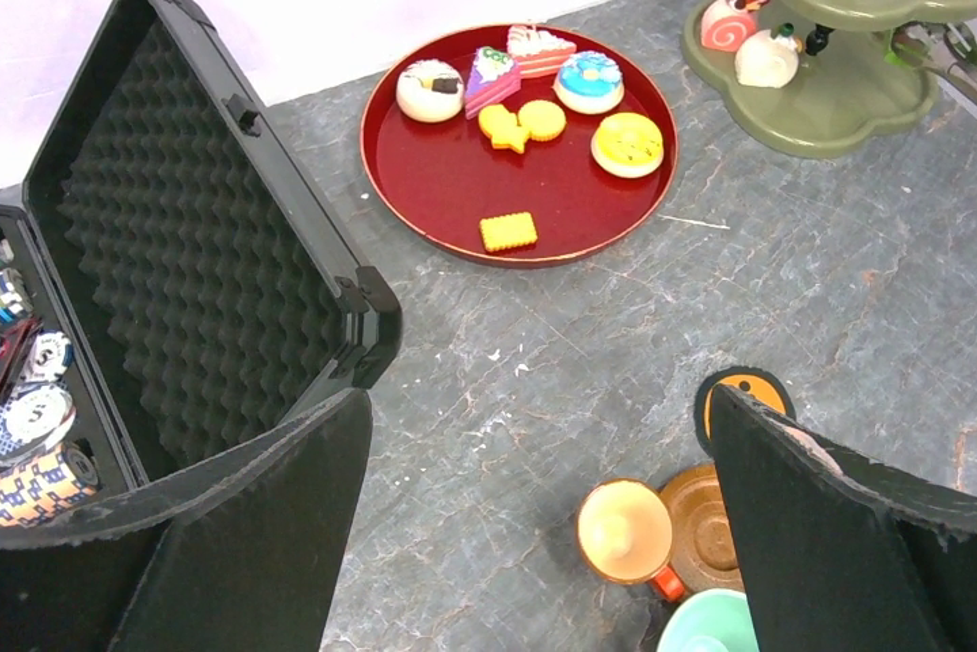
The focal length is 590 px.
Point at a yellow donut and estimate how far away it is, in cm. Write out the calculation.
Position in the image: (630, 139)
Endpoints: (592, 146), (662, 146)
Apparent span = 662 - 592 = 70 px
Real span ≈ 6.7 cm
Depth = focal length × real span / apparent span = 590 × 6.7 / 70 = 56.5 cm
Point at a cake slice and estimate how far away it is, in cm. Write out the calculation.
Position in the image: (494, 78)
Endpoints: (468, 80), (515, 93)
Apparent span = √((515 - 468)² + (93 - 80)²) = 49 px
Real span ≈ 4.8 cm
Depth = focal length × real span / apparent span = 590 × 4.8 / 49 = 57.8 cm
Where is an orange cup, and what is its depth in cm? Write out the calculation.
Position in the image: (622, 519)
Endpoints: (614, 479), (635, 583)
Apparent span = √((635 - 614)² + (583 - 479)²) = 106 px
Real span ≈ 6.4 cm
Depth = focal length × real span / apparent span = 590 × 6.4 / 106 = 35.6 cm
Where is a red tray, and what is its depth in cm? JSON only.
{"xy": [449, 182], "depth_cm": 55.2}
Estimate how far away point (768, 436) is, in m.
0.109
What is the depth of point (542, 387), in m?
0.472
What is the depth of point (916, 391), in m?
0.491
